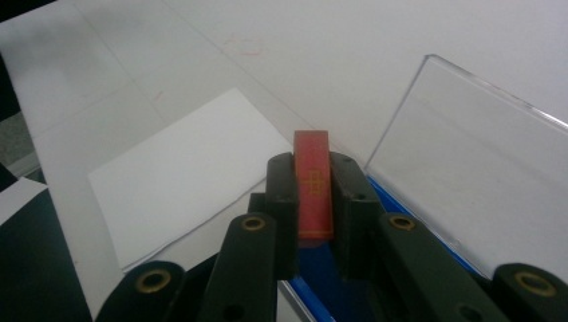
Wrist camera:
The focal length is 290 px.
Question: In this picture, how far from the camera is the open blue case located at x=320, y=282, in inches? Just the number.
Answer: 6.3

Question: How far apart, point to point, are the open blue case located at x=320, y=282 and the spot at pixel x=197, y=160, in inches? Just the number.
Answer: 5.3

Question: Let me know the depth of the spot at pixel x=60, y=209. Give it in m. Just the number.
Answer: 0.226

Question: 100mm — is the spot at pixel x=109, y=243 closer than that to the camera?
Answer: no

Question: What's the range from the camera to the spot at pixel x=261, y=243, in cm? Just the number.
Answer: 6.4

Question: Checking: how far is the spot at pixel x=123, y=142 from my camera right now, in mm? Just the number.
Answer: 256

